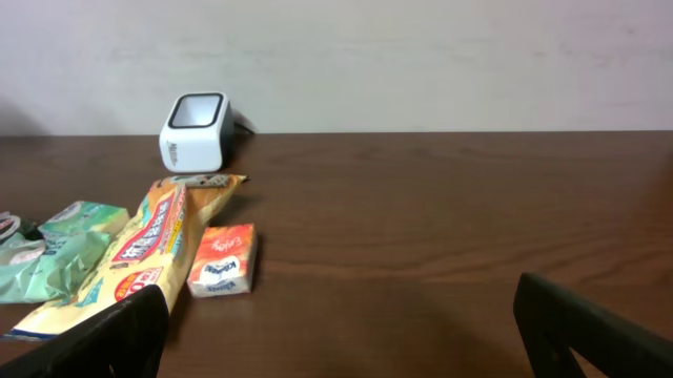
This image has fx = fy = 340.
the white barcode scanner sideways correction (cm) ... left by 20
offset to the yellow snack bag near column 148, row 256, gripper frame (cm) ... left by 16, down by 11, forward by 17
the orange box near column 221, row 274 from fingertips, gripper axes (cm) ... left by 10, down by 12, forward by 16
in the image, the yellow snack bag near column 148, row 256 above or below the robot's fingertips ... above
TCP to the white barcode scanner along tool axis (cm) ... 40
